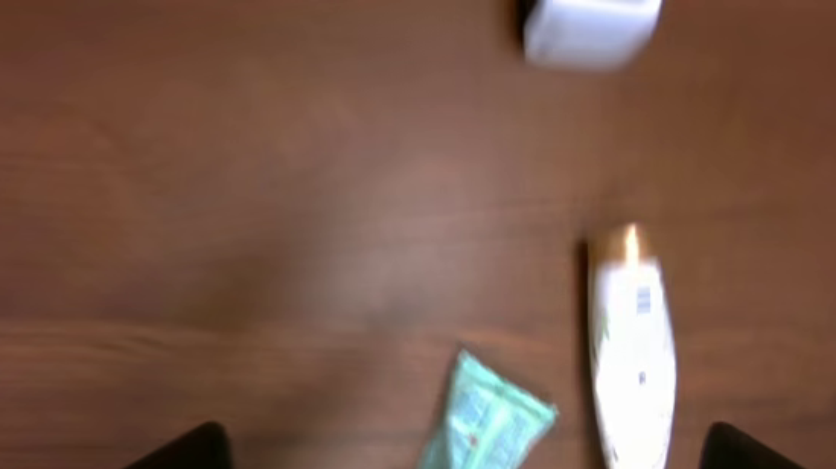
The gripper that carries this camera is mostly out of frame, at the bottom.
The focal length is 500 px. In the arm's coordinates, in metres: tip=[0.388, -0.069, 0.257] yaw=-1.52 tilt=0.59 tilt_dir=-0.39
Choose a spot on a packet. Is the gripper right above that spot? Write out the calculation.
Packet: at (497, 419)
Going straight down, the gripper lands at: (355, 348)
Offset right in the picture ≈ 0.097 m
Offset up in the picture ≈ -0.049 m
Picture right, in the arm's axes = (cos(yaw), sin(yaw)) = (cos(-1.52), sin(-1.52)) = (0.051, -0.999)
Picture up, in the arm's axes = (-sin(yaw), cos(yaw)) = (0.999, 0.051)
Move = offset right * picture right + offset up * picture up = 0.097 * (0.051, -0.999) + (-0.049) * (0.999, 0.051) = (-0.044, -0.099) m
Target = tip + move = (0.388, -0.069) + (-0.044, -0.099) = (0.344, -0.168) m
Distance to move = sqrt((-0.044)^2 + (-0.099)^2) = 0.108 m
Lined up (within 0.02 m)? 0.108 >= 0.02, so no
